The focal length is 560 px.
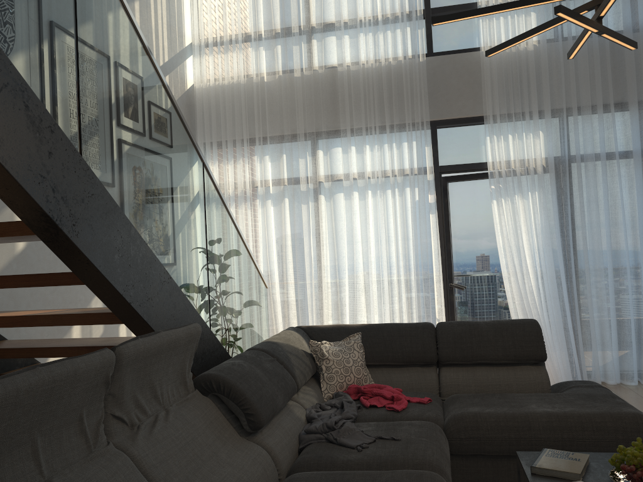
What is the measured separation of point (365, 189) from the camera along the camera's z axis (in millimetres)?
5232

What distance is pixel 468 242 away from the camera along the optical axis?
18.0ft

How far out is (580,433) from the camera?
262 cm

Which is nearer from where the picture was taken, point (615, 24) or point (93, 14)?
point (93, 14)

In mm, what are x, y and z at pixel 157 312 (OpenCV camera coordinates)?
(-660, 288, 2248)

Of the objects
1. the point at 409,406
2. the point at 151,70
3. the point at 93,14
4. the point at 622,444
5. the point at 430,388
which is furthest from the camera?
the point at 430,388

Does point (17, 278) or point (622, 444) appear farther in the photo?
point (622, 444)

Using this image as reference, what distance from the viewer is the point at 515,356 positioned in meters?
3.37

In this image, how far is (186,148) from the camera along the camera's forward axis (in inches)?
107

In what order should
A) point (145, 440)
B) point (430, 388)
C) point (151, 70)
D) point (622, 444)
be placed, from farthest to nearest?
point (430, 388) > point (622, 444) > point (151, 70) > point (145, 440)

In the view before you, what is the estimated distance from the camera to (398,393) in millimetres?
3075

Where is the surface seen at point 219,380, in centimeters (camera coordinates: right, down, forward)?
(-42, 57, 230)

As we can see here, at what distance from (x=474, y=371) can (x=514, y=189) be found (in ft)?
7.00

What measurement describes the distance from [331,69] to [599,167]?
2.63 metres

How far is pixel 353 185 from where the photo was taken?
213 inches

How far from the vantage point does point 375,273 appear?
5.23m

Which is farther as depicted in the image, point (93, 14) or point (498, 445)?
point (498, 445)

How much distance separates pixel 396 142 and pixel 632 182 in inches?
81.7

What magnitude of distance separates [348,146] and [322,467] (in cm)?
356

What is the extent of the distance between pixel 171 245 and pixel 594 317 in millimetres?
3974

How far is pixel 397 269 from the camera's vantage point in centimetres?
515

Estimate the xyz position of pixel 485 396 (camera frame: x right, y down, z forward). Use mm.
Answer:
(916, 867, 3108)

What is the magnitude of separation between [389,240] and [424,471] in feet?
11.1
